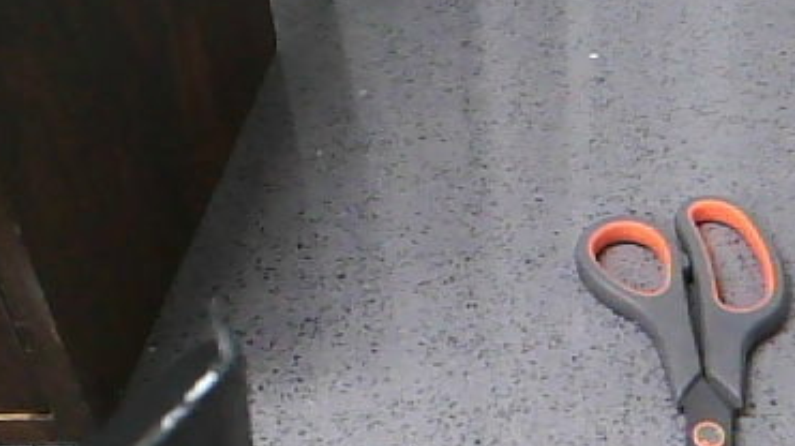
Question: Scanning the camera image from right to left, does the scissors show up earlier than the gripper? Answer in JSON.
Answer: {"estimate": "yes"}

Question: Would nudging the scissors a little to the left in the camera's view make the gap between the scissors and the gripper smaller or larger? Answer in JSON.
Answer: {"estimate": "smaller"}

